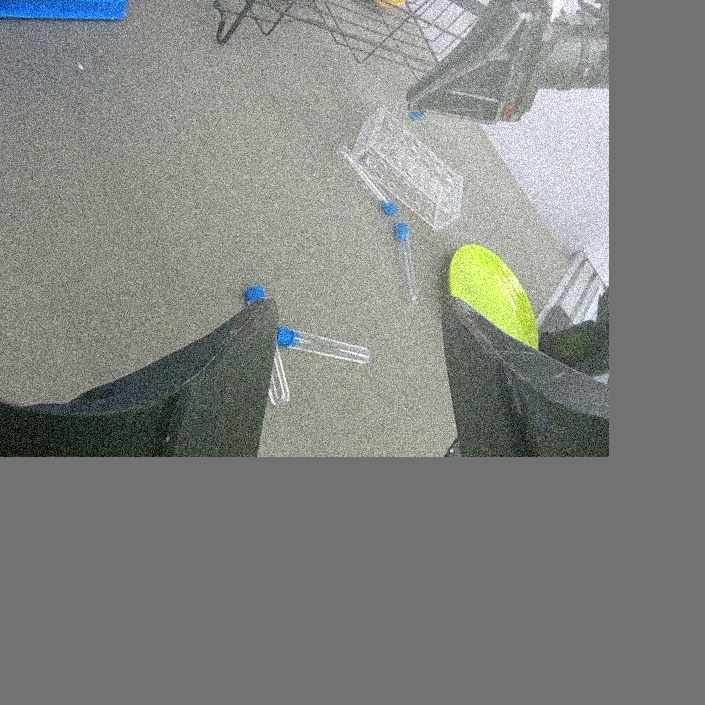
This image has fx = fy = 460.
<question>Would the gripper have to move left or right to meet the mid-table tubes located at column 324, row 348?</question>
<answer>Left.</answer>
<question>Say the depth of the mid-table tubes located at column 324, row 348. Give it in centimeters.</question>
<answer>Around 36 centimetres.</answer>
